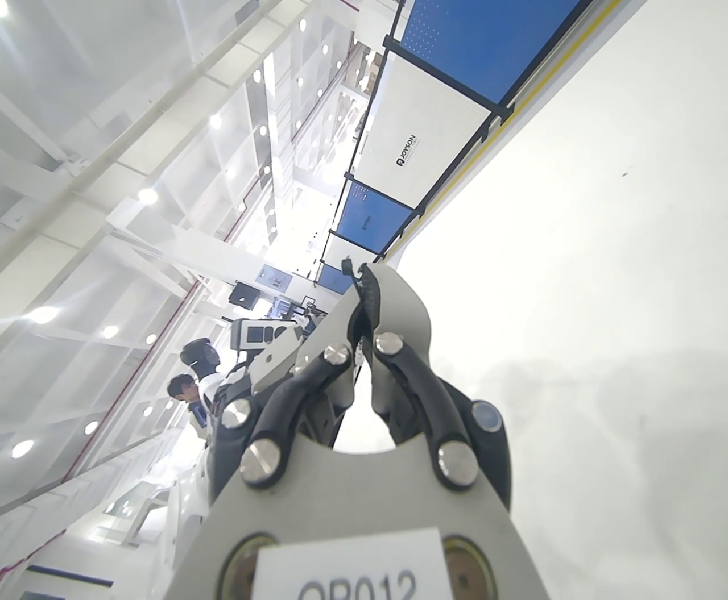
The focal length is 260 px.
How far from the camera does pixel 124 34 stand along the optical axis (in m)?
2.661

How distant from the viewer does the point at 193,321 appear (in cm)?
484.8

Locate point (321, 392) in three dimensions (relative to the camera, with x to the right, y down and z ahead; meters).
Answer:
(-0.020, 0.036, 0.082)

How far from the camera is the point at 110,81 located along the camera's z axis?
2.738m

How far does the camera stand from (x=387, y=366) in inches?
3.30

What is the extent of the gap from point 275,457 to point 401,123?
2432mm

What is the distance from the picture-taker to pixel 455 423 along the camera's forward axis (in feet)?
0.215

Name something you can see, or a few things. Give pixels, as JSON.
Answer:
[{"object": "zip tie", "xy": [347, 266]}]

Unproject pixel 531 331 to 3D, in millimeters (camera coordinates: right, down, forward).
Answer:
(129, 43, 218)

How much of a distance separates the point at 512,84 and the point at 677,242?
2034mm

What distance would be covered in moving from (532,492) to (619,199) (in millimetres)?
217

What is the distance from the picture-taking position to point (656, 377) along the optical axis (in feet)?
0.429

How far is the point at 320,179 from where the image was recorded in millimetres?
5616

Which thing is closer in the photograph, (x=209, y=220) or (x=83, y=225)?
(x=83, y=225)

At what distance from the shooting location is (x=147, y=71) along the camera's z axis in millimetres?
3001

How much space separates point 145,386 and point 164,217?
2.903 meters

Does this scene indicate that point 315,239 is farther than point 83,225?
Yes

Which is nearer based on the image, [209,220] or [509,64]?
[509,64]
